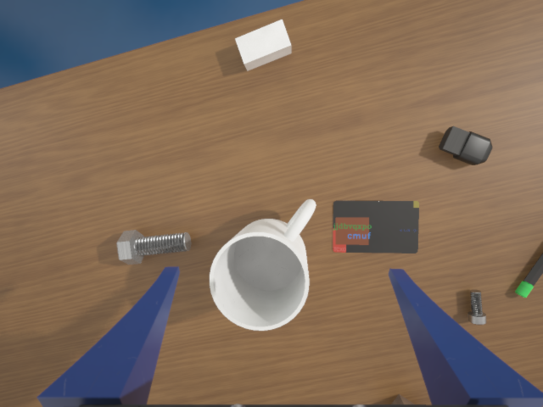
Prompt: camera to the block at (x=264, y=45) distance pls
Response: 31.4 cm

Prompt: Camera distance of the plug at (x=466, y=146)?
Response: 30.8 cm

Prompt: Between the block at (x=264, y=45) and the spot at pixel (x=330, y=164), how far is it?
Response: 13.3 cm

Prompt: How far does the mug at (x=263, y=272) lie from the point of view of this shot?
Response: 34.6 cm

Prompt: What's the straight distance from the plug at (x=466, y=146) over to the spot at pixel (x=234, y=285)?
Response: 25.6 cm

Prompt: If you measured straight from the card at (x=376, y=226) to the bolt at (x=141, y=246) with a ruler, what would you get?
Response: 24.1 cm

